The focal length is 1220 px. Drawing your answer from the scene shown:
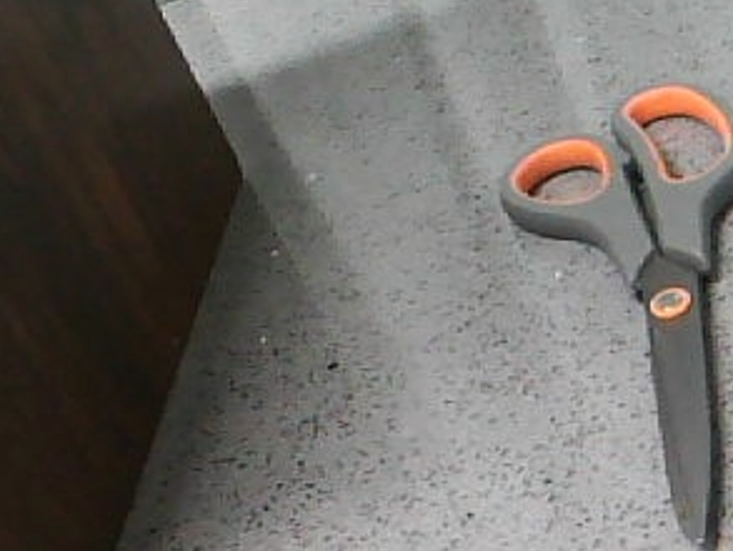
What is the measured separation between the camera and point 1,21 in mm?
361

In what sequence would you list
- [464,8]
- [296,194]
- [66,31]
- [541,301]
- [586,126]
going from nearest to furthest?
[541,301] < [66,31] < [586,126] < [296,194] < [464,8]

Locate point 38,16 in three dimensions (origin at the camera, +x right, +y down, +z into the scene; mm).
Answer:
(-98, -77, 383)

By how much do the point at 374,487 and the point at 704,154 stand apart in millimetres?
161

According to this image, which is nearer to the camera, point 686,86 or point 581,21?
point 686,86

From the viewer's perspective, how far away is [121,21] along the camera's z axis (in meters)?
0.442

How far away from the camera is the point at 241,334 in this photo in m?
0.416

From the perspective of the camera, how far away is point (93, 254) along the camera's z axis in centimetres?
37.7

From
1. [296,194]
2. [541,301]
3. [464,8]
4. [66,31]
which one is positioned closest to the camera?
[541,301]

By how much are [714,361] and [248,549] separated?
0.132 meters

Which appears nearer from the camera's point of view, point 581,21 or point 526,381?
point 526,381

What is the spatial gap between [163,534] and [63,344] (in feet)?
0.196

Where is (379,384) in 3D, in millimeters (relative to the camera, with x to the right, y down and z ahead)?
(4, 32, 363)

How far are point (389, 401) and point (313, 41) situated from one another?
309 millimetres

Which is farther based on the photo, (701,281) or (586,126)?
(586,126)

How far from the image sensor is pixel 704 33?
1.525ft

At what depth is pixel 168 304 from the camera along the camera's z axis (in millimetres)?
418

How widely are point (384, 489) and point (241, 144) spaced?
261 millimetres

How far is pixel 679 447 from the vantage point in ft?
0.934

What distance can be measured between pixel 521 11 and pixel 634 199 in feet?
0.660

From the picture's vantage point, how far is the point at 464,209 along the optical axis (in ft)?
1.408

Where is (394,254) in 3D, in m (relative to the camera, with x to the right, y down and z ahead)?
(0.010, -0.007, 0.422)

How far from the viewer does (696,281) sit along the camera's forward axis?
0.330 metres
